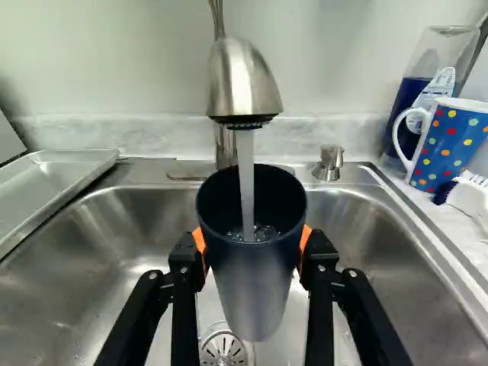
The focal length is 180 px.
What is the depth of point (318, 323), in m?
0.09
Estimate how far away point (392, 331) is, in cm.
8.6
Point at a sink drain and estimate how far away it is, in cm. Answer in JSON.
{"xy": [223, 350], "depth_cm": 32.3}
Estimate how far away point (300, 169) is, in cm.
38.4
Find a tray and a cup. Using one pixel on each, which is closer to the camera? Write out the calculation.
Tray: at (40, 182), depth ≈ 41.0 cm
Cup: at (454, 130), depth ≈ 25.1 cm
Compare the depths: 25.1 < 41.0
Closer: cup
